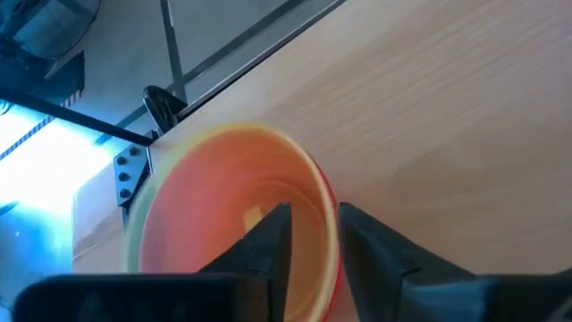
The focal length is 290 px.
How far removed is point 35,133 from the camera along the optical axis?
243.0cm

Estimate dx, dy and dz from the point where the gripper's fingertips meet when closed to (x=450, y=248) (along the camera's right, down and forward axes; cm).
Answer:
(6.9, 2.2, 3.0)

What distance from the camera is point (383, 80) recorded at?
0.175 metres

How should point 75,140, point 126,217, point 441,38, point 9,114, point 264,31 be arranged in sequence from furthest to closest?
point 9,114 > point 75,140 > point 264,31 > point 126,217 > point 441,38

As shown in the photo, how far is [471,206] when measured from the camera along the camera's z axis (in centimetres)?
13.9

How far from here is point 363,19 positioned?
192mm

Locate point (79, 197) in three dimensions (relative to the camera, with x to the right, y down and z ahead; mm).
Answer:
(-259, 41, 355)

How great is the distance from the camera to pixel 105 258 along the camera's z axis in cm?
30.1

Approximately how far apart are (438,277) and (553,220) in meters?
0.111

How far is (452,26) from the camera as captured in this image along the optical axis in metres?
0.165

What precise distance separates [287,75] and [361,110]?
6.3cm

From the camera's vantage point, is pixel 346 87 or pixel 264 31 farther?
pixel 264 31

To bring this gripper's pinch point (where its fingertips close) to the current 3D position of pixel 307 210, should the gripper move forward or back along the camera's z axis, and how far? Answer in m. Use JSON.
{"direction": "forward", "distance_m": 0.053}

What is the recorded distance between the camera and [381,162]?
16.4 centimetres

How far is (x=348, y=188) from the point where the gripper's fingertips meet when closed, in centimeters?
6.5

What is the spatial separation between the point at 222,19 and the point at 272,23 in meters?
0.387

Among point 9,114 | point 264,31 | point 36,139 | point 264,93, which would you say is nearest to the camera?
point 264,93

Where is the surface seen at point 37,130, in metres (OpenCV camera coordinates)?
(-2.112, -0.285, 2.412)

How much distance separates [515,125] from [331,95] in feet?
0.327

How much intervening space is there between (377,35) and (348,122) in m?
0.060

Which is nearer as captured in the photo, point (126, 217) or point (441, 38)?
point (441, 38)

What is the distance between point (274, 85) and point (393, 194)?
4.47 inches

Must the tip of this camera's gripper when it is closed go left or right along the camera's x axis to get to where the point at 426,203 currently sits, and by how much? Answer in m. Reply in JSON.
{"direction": "right", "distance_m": 0.061}

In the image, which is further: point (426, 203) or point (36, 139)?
point (36, 139)

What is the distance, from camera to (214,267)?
6.0 centimetres

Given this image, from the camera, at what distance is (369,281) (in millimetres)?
74

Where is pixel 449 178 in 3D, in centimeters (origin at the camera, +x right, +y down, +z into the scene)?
(8.2, 0.7, 14.6)
